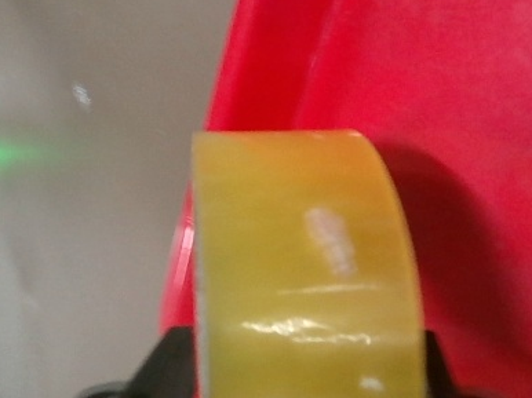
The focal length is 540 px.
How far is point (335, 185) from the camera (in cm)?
13.6
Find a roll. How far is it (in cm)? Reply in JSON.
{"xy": [309, 303], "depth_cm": 11.6}
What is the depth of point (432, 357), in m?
0.135
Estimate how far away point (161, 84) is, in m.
0.336
